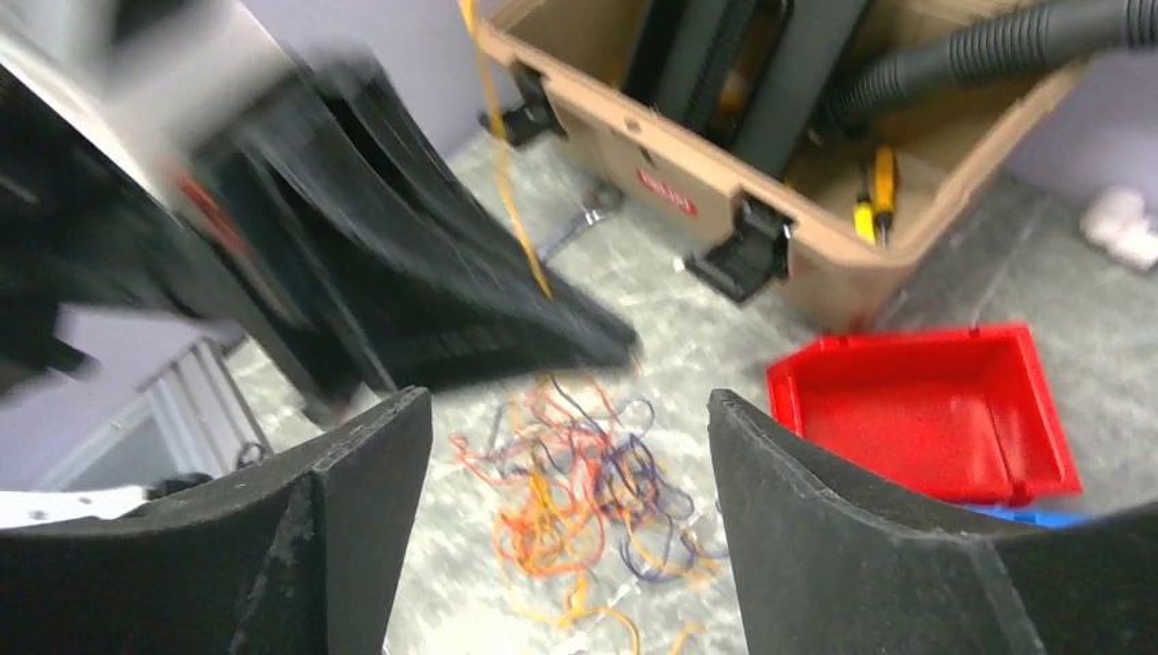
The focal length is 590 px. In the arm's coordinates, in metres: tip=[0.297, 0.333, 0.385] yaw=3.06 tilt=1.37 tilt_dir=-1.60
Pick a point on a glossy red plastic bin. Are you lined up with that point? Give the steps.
Glossy red plastic bin: pixel (926, 403)
Going straight down, the gripper lands at: (704, 564)
Offset right in the image ~ 0.190 m
Offset up in the image ~ 0.118 m
Image right, in the arm's axes = (cos(yaw), sin(yaw)) = (cos(3.06), sin(3.06)) = (-0.997, 0.082)
Image up, in the arm's axes = (-sin(yaw), cos(yaw)) = (-0.082, -0.997)
Move = offset right * image right + offset up * image up = 0.190 * (-0.997, 0.082) + 0.118 * (-0.082, -0.997) = (-0.199, -0.102) m
New position = tip + move = (0.297, 0.333) + (-0.199, -0.102) = (0.098, 0.231) m
Distance to move = sqrt((-0.199)**2 + (-0.102)**2) = 0.224 m
Lined up (within 0.02 m)? 0.224 >= 0.02, so no
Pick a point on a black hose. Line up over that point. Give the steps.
Black hose: pixel (1027, 41)
Going straight down, the gripper lands at: (704, 564)
Offset right in the image ~ 0.251 m
Offset up in the image ~ 0.290 m
Image right, in the arm's axes = (cos(yaw), sin(yaw)) = (cos(3.06), sin(3.06)) = (-0.997, 0.082)
Image up, in the arm's axes = (-sin(yaw), cos(yaw)) = (-0.082, -0.997)
Move = offset right * image right + offset up * image up = 0.251 * (-0.997, 0.082) + 0.290 * (-0.082, -0.997) = (-0.274, -0.269) m
New position = tip + move = (0.297, 0.333) + (-0.274, -0.269) = (0.023, 0.064) m
Distance to move = sqrt((-0.274)**2 + (-0.269)**2) = 0.384 m
Lined up to begin with (within 0.02 m)? 0.384 >= 0.02, so no
